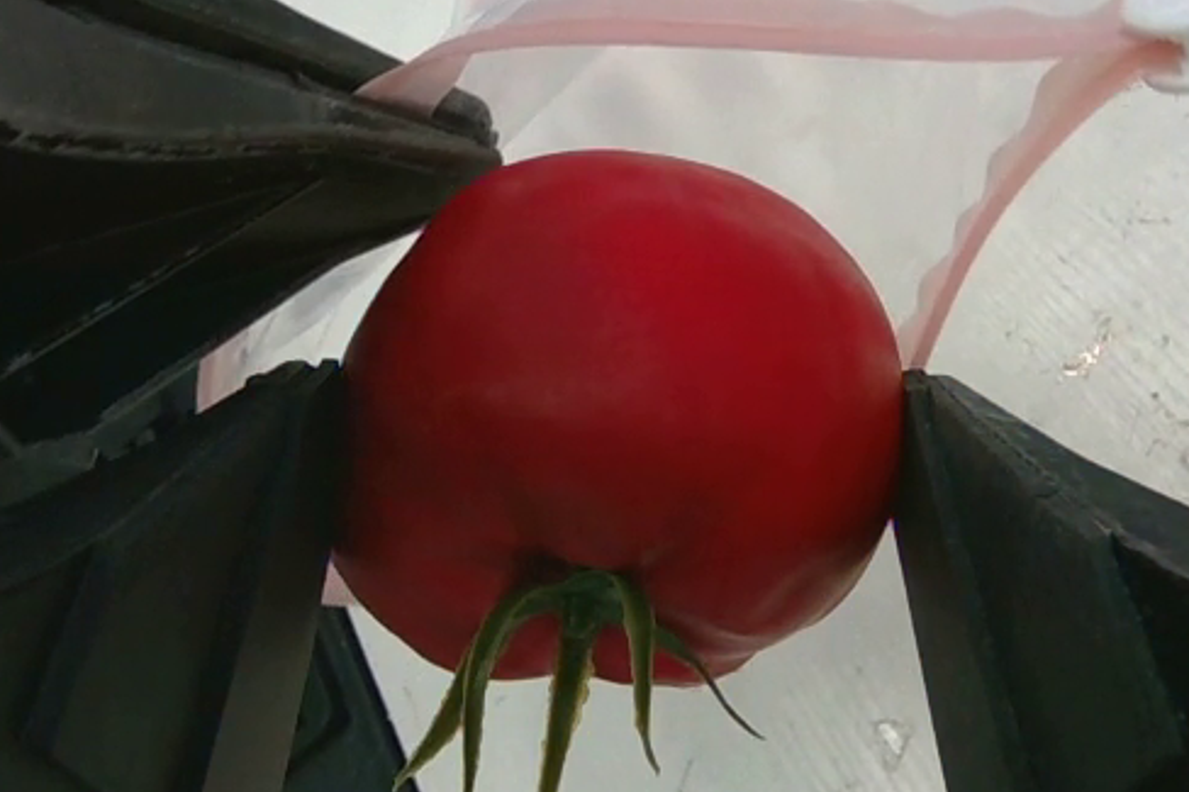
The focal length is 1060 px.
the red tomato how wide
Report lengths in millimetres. 75 mm
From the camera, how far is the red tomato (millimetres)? 120 mm
